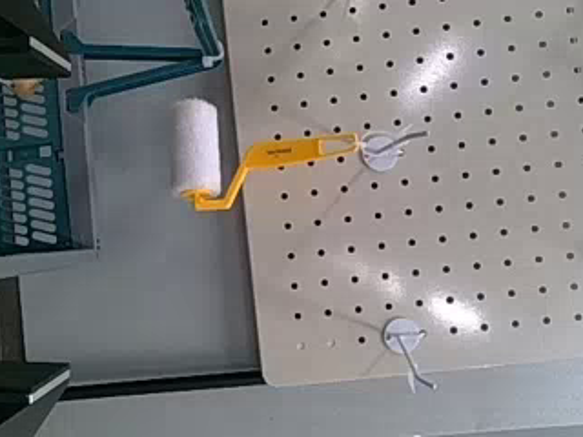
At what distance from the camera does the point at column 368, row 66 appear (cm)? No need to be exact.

39 centimeters

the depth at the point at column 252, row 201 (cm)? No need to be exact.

38 centimeters

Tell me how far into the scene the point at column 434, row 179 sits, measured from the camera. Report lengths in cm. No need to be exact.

39 centimeters

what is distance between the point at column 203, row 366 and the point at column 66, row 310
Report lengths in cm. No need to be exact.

16 centimeters

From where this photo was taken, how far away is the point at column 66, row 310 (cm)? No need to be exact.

41 centimeters

